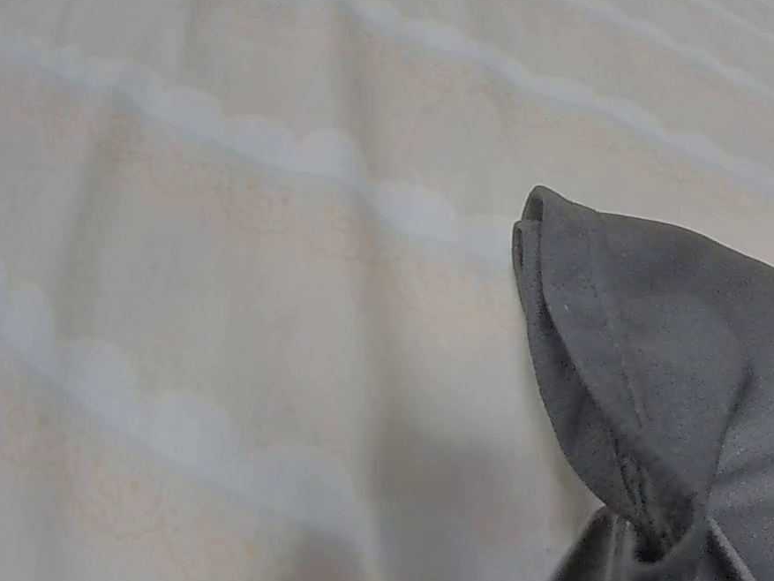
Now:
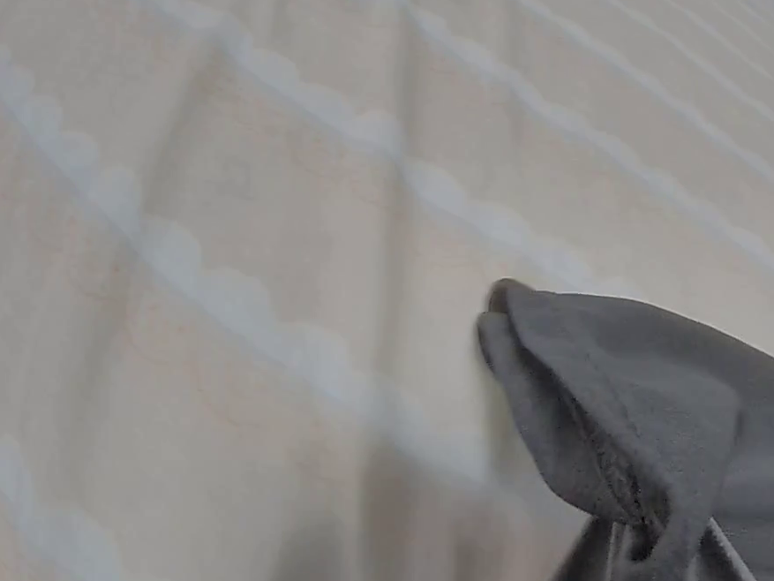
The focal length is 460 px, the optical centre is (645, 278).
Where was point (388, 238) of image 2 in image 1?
[365, 297]
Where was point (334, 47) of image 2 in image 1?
[262, 65]
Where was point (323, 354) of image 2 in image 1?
[310, 483]
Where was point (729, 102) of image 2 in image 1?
[743, 40]
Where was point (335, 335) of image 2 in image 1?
[321, 453]
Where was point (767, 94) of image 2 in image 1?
out of view
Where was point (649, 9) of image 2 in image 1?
out of view
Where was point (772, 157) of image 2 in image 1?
out of view
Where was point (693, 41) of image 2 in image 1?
out of view
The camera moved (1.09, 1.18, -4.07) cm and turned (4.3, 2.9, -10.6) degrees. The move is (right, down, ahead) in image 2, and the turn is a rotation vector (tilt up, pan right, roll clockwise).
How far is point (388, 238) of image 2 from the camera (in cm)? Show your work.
Match in image 1: (365, 297)
Lens distortion: too large to triangulate
Depth ≈ 13.5 cm
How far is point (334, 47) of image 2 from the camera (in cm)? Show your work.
Match in image 1: (262, 65)
Lens distortion: too large to triangulate
Depth ≈ 15.5 cm
